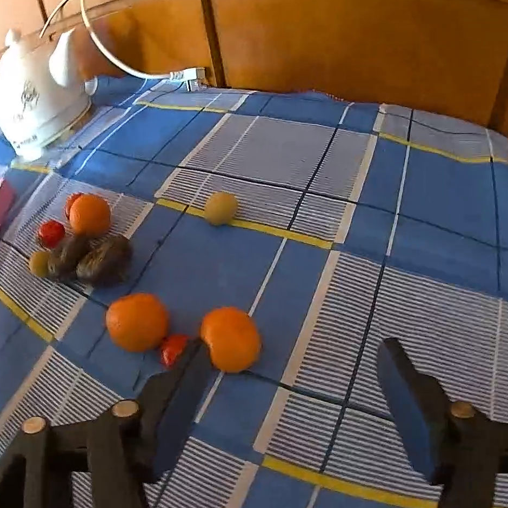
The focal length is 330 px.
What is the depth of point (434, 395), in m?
0.078
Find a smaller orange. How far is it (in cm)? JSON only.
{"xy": [90, 212], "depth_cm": 24.2}
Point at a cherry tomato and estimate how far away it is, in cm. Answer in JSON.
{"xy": [51, 231], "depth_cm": 24.6}
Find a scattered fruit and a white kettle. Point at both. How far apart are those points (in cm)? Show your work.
Scattered fruit: pixel (232, 336), depth ≈ 18.0 cm
White kettle: pixel (33, 94), depth ≈ 30.4 cm
Gap across the image ≈ 40.5 cm
Depth gap = 30.4 - 18.0 = 12.4 cm
Straight-line distance = √(gap across the image² + depth gap²) = √(40.5² + 12.4²) = 42.4 cm
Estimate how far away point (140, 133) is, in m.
0.356
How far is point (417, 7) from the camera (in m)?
0.275
